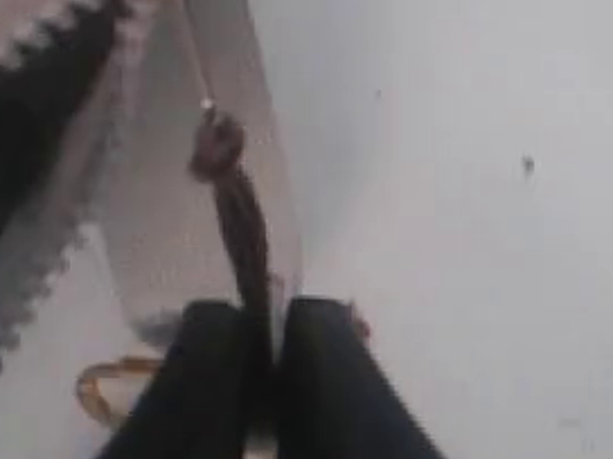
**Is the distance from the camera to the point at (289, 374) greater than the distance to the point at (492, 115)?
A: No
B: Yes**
A: No

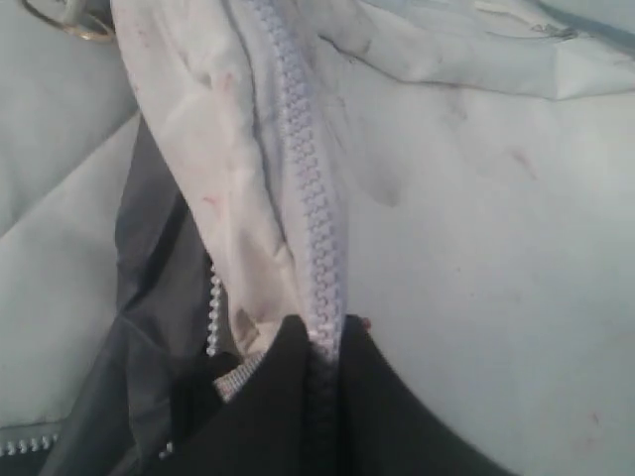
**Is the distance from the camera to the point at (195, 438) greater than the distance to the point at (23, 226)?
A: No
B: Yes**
A: No

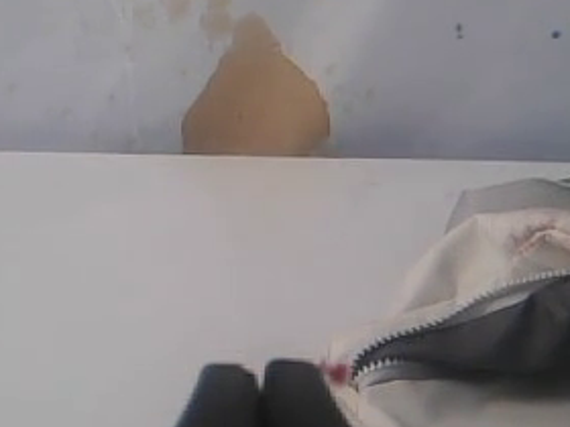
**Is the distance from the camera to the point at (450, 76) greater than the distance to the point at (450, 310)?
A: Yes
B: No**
A: Yes

